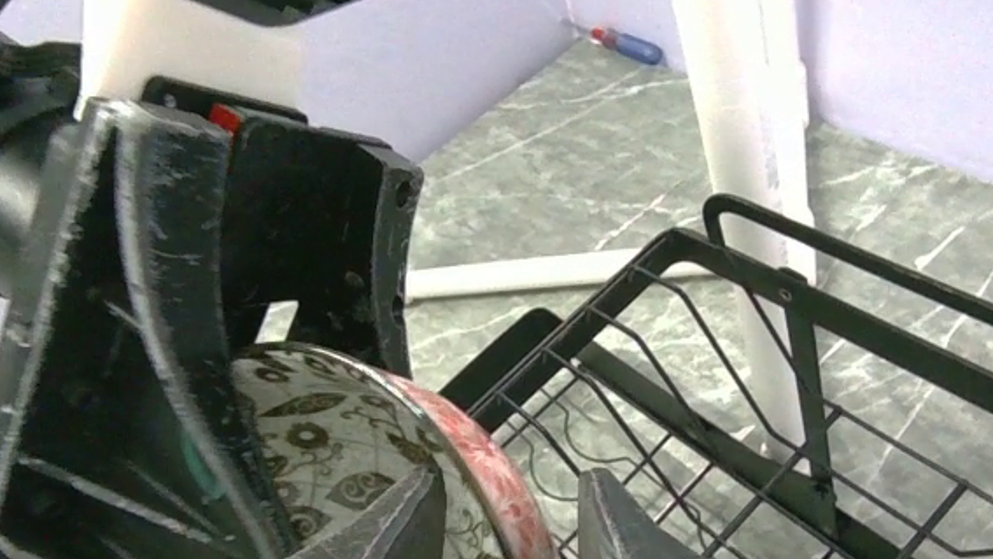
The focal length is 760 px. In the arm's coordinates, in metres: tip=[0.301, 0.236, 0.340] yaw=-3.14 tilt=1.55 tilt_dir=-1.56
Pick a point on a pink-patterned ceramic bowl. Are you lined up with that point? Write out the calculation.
Pink-patterned ceramic bowl: at (349, 421)
Spot straight below the gripper: (527, 505)
Error right in the picture: about -0.043 m
Error up in the picture: about 0.027 m
Picture right, in the arm's axes = (cos(yaw), sin(yaw)) = (cos(-3.14), sin(-3.14)) = (-1.000, -0.002)
Picture up, in the arm's axes = (-sin(yaw), cos(yaw)) = (0.002, -1.000)
Move = error right * picture right + error up * picture up = -0.043 * (-1.000, -0.002) + 0.027 * (0.002, -1.000) = (0.043, -0.027) m
Target = tip + move = (0.301, 0.236) + (0.043, -0.027) = (0.344, 0.209) m
Distance to move = sqrt(0.043^2 + (-0.027)^2) = 0.051 m
Lined up (within 0.02 m)? 0.051 >= 0.02, so no
